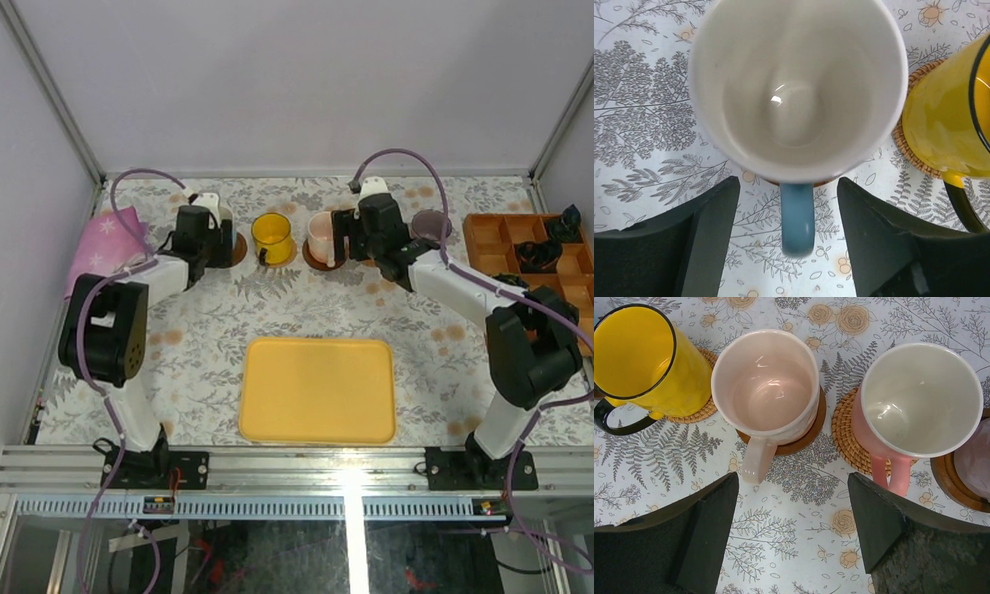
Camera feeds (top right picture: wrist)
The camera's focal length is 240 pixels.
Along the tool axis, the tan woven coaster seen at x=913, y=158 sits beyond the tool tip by 3.8cm.
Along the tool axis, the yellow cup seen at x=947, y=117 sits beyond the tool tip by 1.4cm.
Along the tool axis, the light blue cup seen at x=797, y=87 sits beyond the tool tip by 4.7cm.
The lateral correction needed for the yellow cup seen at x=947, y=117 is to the right.
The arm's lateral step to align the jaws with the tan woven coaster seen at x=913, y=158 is 10.0cm to the right.
